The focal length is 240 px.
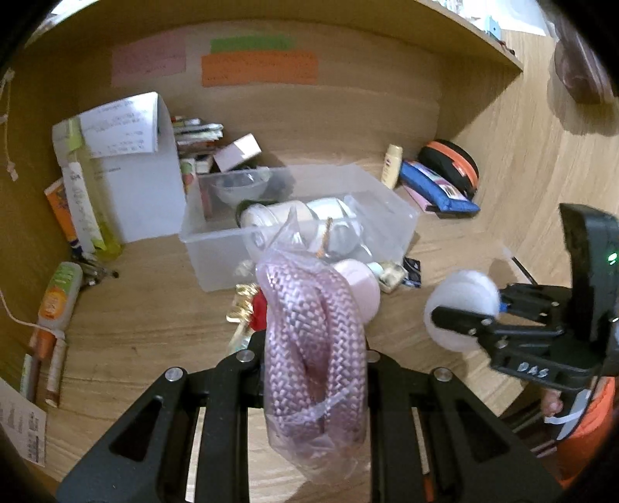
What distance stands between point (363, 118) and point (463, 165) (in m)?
0.228

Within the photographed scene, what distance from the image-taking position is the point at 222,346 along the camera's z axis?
0.198 m

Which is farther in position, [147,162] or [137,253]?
[137,253]

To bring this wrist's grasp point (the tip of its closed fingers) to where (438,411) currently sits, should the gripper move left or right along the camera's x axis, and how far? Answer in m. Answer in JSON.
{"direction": "right", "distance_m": 0.041}

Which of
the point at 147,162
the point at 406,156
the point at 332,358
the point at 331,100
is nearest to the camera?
the point at 332,358

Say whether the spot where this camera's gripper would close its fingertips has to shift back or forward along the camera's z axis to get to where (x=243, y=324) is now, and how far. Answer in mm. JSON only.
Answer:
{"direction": "forward", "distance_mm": 79}

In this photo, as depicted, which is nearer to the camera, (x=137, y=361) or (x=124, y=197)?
(x=137, y=361)

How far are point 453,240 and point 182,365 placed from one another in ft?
1.412

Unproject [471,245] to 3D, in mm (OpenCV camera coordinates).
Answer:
(291, -7, 354)

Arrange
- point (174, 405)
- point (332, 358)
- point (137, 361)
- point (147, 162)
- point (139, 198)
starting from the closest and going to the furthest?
point (174, 405) < point (332, 358) < point (137, 361) < point (147, 162) < point (139, 198)

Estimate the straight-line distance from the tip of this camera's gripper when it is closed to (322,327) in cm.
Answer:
5.3

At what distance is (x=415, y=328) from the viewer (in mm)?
224

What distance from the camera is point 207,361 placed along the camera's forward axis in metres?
0.183

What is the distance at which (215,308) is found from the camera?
0.761 feet

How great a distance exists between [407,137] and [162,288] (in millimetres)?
570

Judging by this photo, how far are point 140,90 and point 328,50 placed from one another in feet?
1.145

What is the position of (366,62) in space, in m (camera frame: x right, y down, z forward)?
(0.114, -0.373, 0.352)

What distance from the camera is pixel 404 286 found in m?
0.274

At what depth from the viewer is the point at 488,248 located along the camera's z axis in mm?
353

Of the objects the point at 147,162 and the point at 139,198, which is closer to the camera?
the point at 147,162

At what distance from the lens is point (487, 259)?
1.071ft

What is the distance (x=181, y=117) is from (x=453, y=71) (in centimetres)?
58.7

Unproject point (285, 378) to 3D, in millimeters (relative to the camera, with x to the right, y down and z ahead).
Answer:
(-8, 41, 68)

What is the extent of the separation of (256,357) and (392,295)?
0.711 feet

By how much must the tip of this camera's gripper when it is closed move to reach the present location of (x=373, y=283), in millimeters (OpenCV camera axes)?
(61, -4, 87)

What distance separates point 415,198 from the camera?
18.38 inches

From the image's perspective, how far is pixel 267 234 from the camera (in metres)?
0.214
